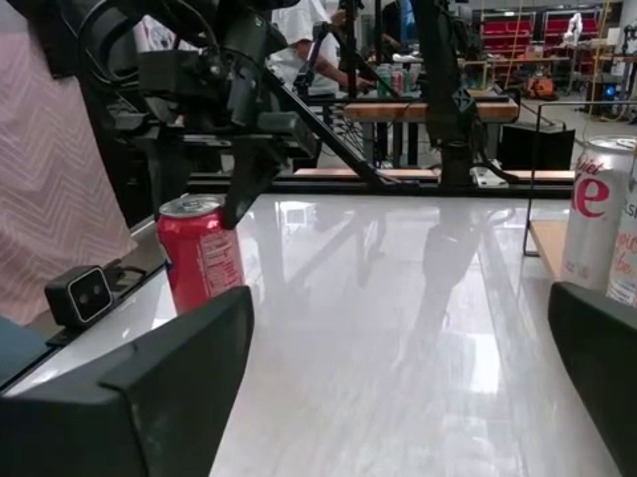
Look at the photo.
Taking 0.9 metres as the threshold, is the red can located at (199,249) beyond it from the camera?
no
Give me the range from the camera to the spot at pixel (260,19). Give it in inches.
Close to 16.0 inches.
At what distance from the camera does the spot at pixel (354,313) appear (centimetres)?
Its depth is about 42.7 centimetres.
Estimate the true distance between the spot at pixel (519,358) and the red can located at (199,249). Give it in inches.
That's roughly 10.9 inches.
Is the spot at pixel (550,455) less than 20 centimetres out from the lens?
no
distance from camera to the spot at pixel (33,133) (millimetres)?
About 2218 millimetres from the camera.
